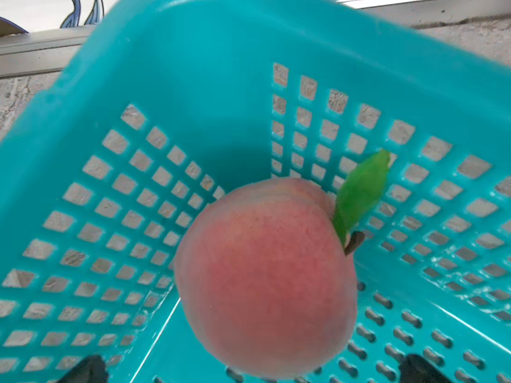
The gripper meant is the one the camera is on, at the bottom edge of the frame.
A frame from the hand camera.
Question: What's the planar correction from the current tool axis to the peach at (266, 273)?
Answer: 0.004 m right and 0.023 m up

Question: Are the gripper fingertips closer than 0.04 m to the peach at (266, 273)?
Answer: yes

